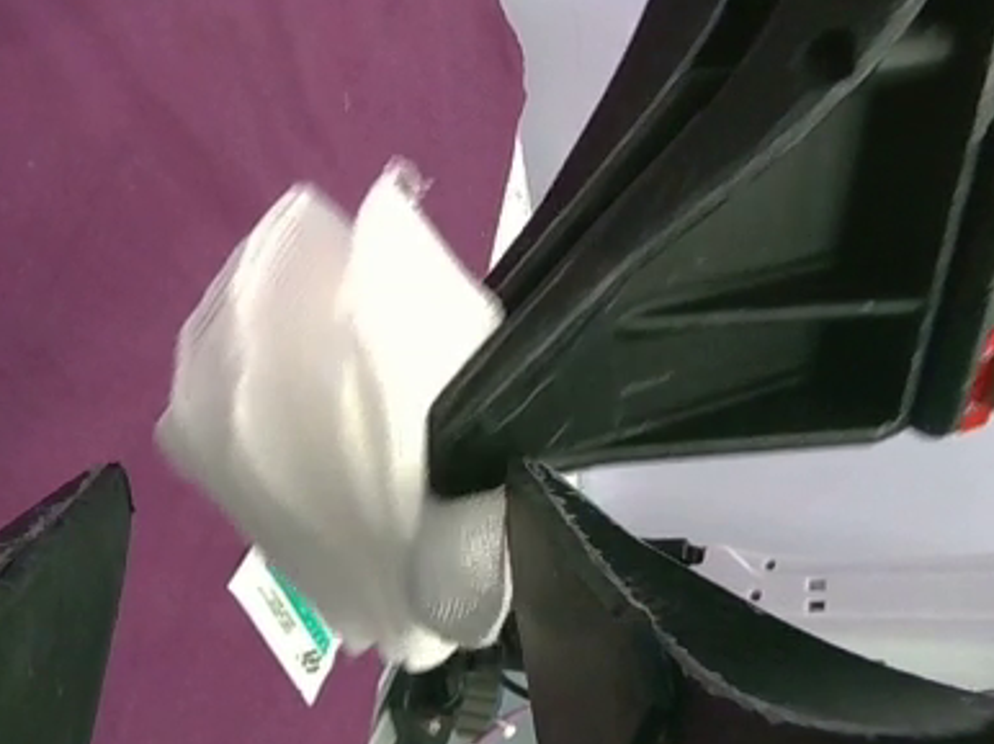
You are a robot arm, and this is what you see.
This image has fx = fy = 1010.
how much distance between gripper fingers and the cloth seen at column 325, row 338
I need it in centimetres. about 2.2 cm
